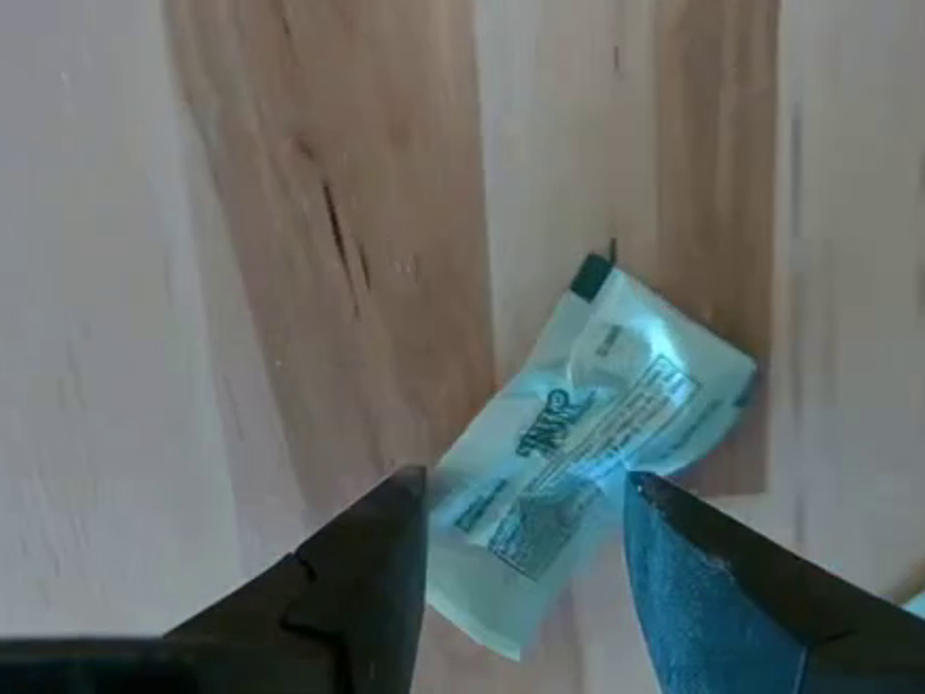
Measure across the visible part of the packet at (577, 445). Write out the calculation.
Actual size ≈ 6.0 cm
Endpoints: (445, 614), (680, 315)
Size in the image = sqrt((680 - 445)^2 + (614 - 315)^2) = 380 px
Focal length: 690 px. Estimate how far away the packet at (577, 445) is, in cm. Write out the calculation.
Distance from the camera = focal length * actual size / size in the image = 690 * 6.0 / 380 = 10.9 cm
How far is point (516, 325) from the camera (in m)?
0.11
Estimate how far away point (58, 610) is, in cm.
11.6
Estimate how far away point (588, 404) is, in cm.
10.7
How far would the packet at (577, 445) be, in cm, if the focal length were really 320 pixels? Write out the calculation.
Distance from the camera = focal length * actual size / size in the image = 320 * 6.0 / 380 = 5.1 cm
